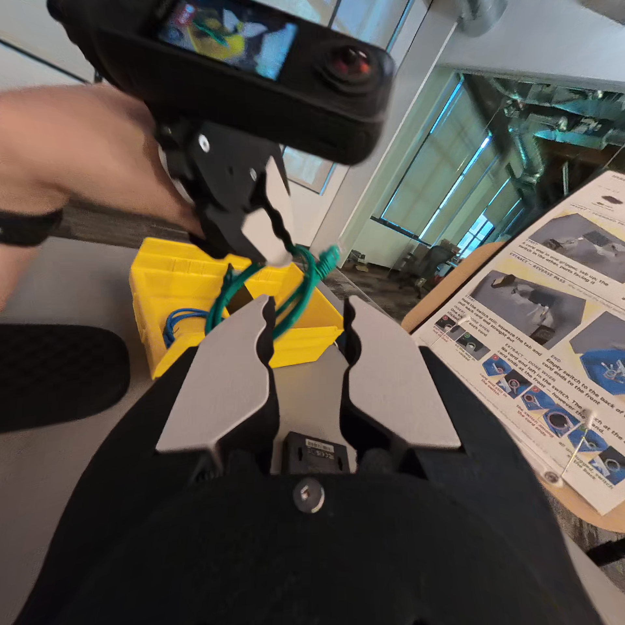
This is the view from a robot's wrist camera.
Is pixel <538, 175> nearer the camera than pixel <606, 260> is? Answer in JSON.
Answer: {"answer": false}
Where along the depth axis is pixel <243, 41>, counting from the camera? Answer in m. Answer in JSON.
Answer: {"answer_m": 0.096}
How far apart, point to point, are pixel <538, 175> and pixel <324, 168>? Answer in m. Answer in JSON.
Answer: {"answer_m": 4.211}
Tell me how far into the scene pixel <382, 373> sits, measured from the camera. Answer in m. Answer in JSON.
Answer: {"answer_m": 0.083}
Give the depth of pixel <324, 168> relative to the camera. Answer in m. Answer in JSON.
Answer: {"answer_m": 3.234}
